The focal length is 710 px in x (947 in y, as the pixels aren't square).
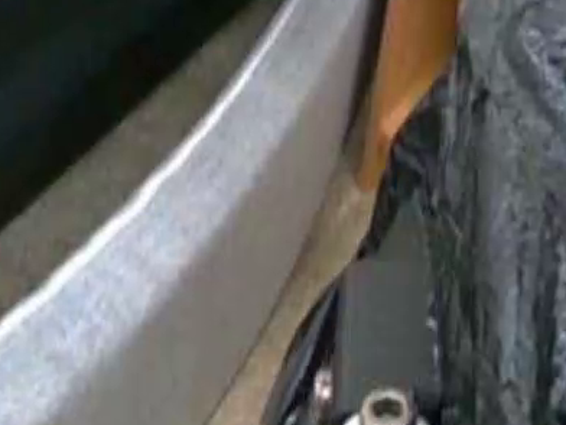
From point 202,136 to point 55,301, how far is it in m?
0.13

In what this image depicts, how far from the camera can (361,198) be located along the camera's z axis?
71.8 cm

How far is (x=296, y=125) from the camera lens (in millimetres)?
527

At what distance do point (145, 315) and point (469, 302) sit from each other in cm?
34.3

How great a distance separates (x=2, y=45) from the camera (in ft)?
1.31

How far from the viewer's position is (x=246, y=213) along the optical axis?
19.22 inches

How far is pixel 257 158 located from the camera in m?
0.49

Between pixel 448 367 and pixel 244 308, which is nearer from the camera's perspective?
pixel 448 367

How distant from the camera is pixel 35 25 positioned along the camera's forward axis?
410 millimetres

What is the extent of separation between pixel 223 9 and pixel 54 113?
15.7 centimetres

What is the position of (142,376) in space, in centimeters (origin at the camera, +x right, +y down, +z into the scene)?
(-8.3, 7.5, 44.1)

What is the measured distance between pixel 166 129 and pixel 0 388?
238 millimetres

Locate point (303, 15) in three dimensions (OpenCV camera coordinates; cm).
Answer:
(1.9, -11.7, 56.8)

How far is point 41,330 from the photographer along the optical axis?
393 mm

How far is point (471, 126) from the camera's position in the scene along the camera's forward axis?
10.5 cm

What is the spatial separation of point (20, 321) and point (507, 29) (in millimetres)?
340

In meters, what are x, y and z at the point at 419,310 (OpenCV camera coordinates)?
(0.021, 0.011, 0.108)

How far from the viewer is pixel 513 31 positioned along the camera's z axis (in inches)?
4.21

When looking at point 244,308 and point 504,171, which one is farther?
point 244,308

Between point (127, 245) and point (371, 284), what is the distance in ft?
1.09
